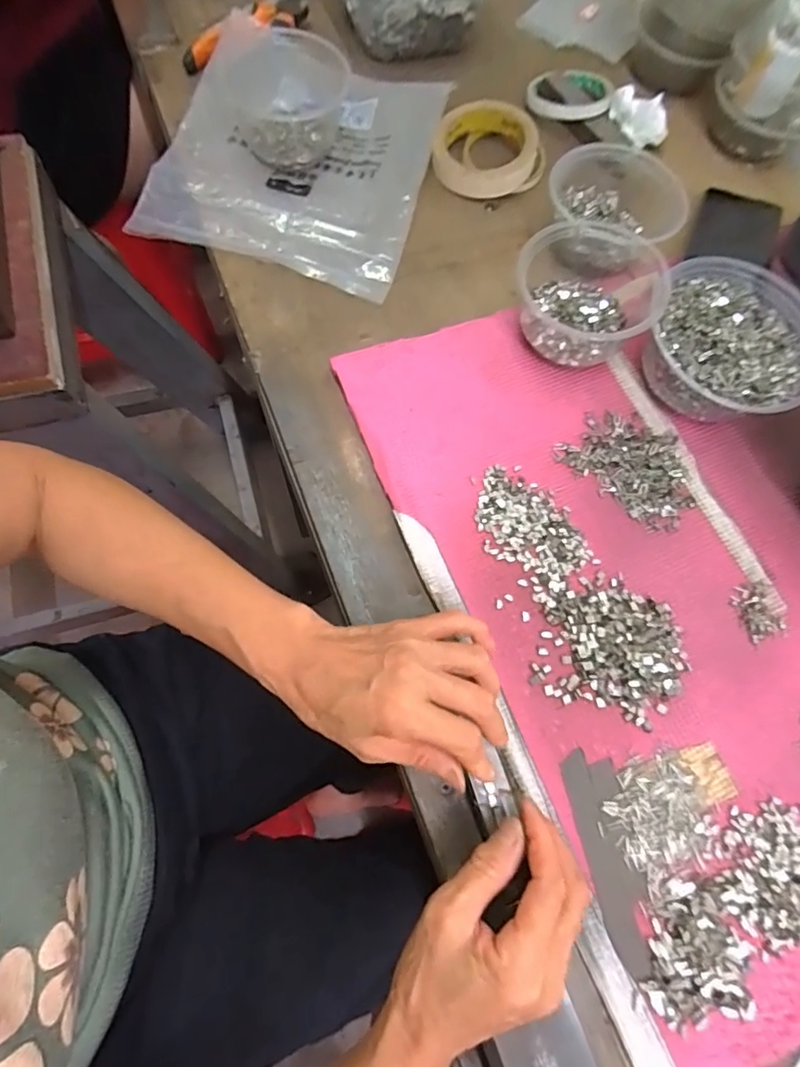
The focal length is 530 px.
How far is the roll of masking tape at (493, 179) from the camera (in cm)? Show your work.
Edges: (431, 151), (543, 151)
Real size: about 10.9 cm
Size in pixels = 543 - 431 = 112 px
Depth = focal length * real size / size in pixels = 530 * 10.9 / 112 = 51.6 cm
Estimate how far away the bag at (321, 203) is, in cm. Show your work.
Edges: (148, 174), (401, 258)
Real size: about 24.5 cm
Size in pixels = sqrt((401 - 148)^2 + (258 - 174)^2) = 267 px
Depth = focal length * real size / size in pixels = 530 * 24.5 / 267 = 48.6 cm
